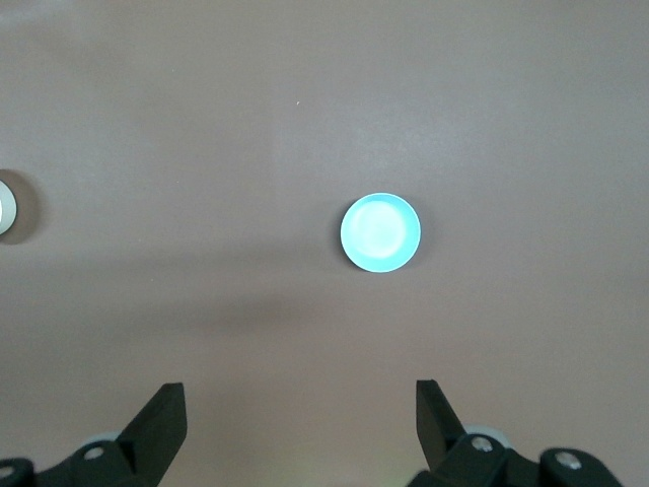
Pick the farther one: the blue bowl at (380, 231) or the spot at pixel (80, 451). The blue bowl at (380, 231).
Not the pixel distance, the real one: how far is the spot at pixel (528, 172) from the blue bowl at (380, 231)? Around 25.3 cm.
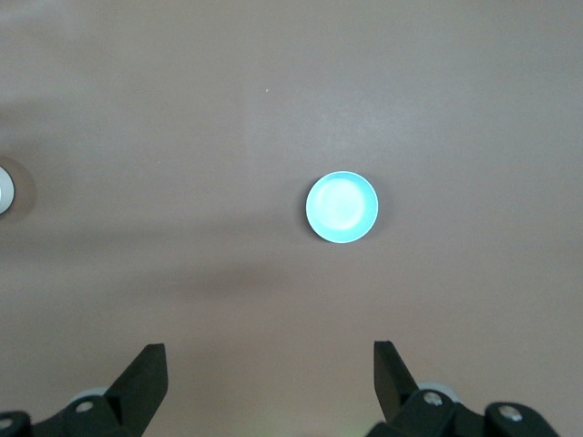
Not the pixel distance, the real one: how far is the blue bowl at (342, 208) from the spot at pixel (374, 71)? Around 23.8 cm.
